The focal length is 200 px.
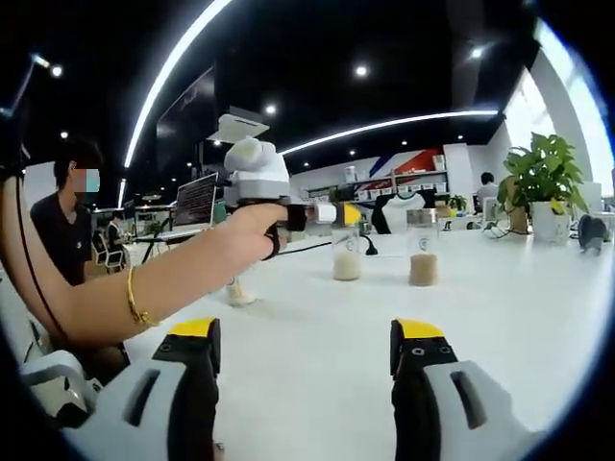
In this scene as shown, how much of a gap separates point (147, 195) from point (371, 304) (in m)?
6.705

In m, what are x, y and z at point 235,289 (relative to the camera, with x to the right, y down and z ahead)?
(-0.103, 0.088, 0.280)

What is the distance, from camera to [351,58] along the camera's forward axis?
1909 millimetres

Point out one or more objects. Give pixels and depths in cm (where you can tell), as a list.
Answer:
- brown-powder bottle (421, 259): 28.3 cm
- seated person (65, 221)
- white-powder bottle (346, 255): 36.7 cm

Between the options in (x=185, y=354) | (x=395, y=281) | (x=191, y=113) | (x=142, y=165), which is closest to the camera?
(x=185, y=354)

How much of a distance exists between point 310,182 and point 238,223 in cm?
571.6

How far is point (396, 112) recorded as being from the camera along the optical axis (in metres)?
3.259

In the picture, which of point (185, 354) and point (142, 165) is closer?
point (185, 354)

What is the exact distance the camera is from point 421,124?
361.4 cm

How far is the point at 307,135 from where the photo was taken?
4.333 meters

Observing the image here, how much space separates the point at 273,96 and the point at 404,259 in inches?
130.82

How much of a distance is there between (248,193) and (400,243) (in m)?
0.692

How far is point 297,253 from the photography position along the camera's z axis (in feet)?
2.483

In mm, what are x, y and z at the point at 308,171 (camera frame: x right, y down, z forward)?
(101, -1720, 5777)

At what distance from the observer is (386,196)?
130.1 cm

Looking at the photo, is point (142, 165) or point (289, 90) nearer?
point (289, 90)

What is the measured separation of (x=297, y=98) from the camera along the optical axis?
2.896 m

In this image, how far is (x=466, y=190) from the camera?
11.565ft
